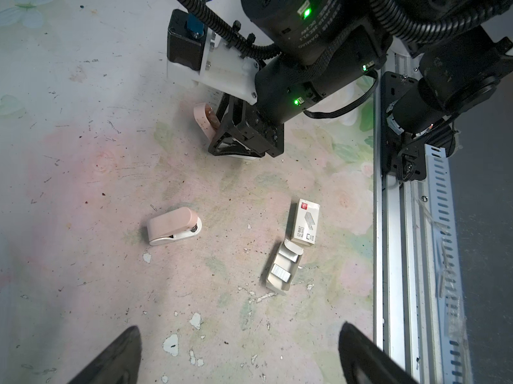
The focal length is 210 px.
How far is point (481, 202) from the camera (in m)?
0.352
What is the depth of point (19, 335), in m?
0.235
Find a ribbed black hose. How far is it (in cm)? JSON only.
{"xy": [260, 52], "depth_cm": 18.4}
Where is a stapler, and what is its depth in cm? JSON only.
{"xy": [177, 224], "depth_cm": 24.2}
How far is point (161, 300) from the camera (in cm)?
26.0
